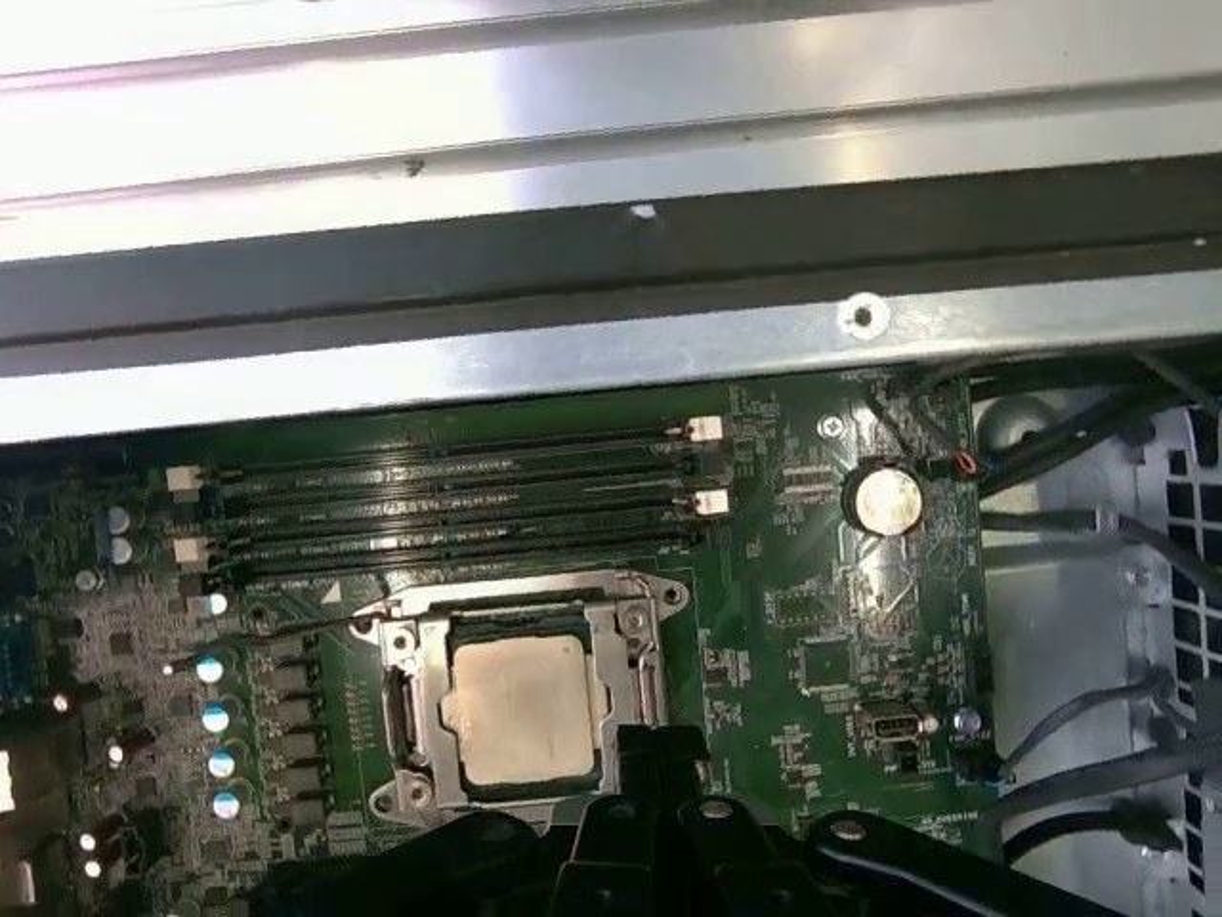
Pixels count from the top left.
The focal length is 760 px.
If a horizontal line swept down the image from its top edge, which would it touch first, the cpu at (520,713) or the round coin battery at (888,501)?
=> The round coin battery.
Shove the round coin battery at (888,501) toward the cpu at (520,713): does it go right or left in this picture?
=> Left.
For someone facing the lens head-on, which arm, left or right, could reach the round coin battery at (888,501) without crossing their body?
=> Left.
